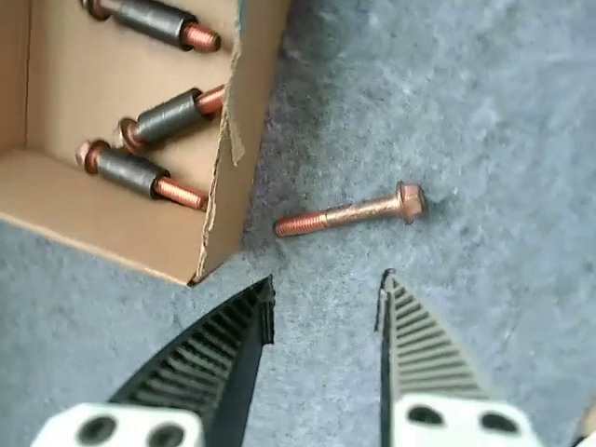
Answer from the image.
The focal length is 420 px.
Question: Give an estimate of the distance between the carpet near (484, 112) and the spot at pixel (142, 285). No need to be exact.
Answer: Approx. 21 cm

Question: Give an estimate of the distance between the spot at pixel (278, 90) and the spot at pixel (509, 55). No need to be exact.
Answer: Approx. 10 cm

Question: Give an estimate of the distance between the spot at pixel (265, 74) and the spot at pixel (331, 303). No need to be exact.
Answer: Approx. 12 cm

